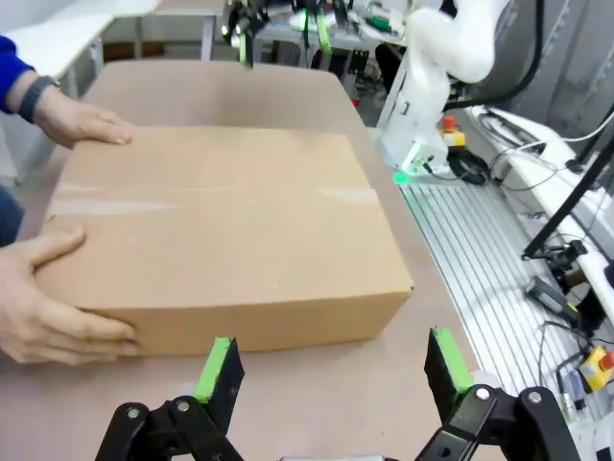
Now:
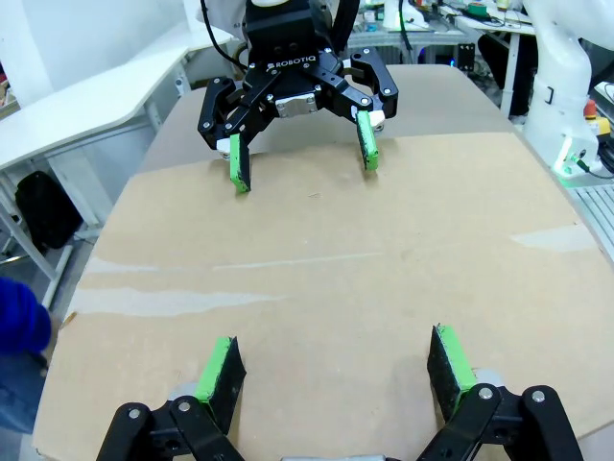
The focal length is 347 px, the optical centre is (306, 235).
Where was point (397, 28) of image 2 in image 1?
[301, 27]
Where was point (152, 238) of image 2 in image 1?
[101, 173]
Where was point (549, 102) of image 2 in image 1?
[404, 114]
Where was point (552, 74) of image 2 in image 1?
[412, 92]
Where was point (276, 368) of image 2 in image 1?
[177, 242]
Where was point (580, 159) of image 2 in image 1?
[426, 163]
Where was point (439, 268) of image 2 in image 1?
[269, 203]
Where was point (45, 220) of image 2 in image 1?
out of view
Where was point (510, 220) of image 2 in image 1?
[319, 184]
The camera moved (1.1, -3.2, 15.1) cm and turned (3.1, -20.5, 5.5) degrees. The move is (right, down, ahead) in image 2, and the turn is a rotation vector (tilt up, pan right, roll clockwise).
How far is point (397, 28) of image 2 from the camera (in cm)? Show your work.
Match in image 1: (301, 27)
Lens distortion: too large to triangulate
Depth by eye ~ 132.0 cm
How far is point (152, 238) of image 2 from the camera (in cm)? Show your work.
Match in image 1: (101, 173)
Lens distortion: too large to triangulate
Depth by eye ~ 21.7 cm
